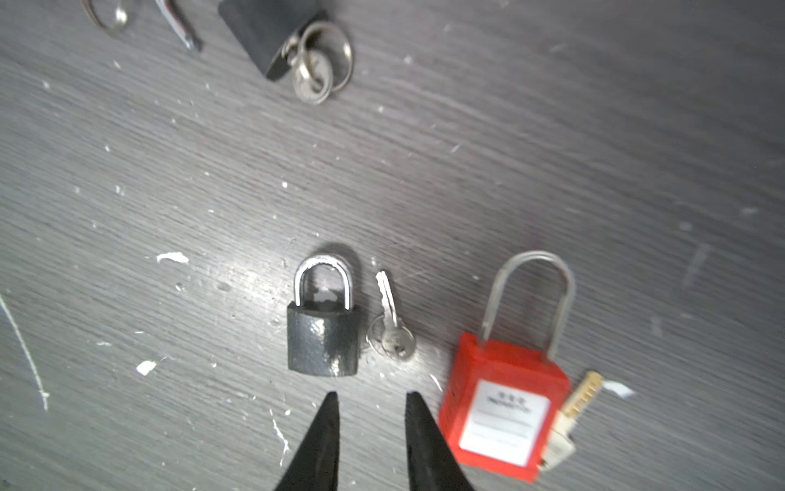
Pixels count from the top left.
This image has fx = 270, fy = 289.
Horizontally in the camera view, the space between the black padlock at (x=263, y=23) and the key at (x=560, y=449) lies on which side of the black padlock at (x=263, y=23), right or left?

right

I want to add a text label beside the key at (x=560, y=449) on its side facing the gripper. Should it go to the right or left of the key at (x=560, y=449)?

left

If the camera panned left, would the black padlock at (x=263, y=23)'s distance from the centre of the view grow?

no

